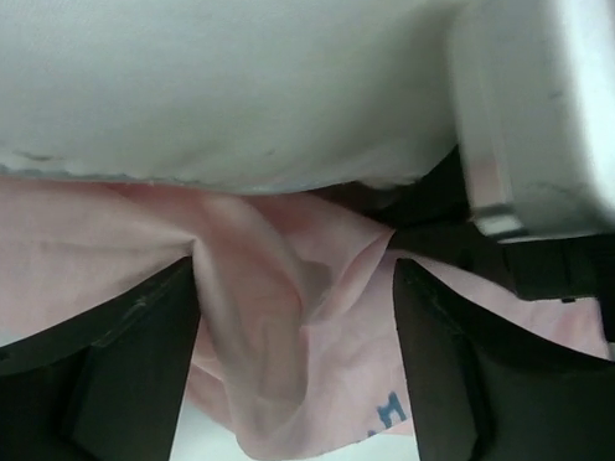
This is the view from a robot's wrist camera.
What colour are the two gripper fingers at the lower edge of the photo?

Black

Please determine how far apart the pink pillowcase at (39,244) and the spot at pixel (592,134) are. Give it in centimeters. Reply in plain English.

Roughly 14.4 centimetres in a straight line.

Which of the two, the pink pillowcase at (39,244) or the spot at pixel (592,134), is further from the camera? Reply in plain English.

The more distant is the pink pillowcase at (39,244).

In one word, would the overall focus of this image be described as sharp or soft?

Soft

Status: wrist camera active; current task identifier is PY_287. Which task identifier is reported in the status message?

PY_287

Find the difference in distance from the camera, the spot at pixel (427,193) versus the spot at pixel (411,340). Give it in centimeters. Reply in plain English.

Roughly 4.5 centimetres.

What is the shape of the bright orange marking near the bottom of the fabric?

The marking is blue, not orange.

